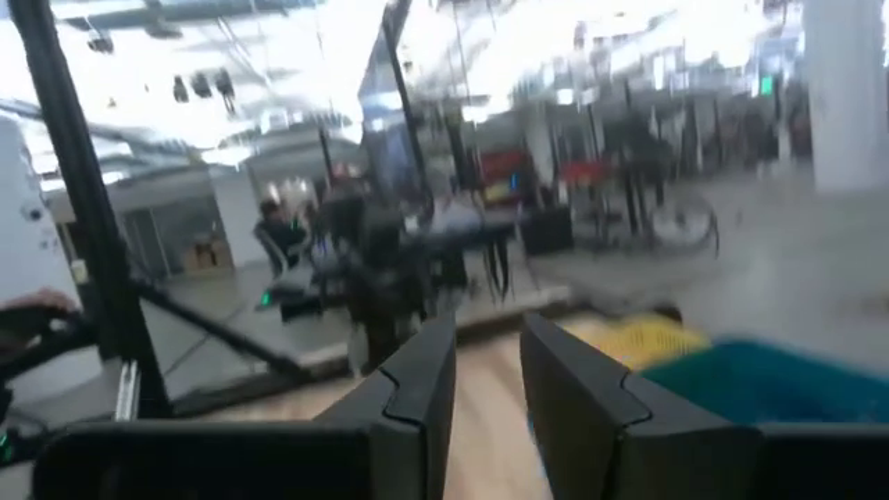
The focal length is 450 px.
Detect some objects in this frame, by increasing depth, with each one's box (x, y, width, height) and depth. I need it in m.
1. teal plastic bin: [639, 342, 250, 82], 0.461 m
2. yellow plastic basket: [582, 314, 128, 55], 0.572 m
3. cardboard box: [211, 240, 21, 28], 4.603 m
4. bicycle: [575, 164, 146, 92], 4.614 m
5. cardboard box: [182, 247, 19, 27], 4.617 m

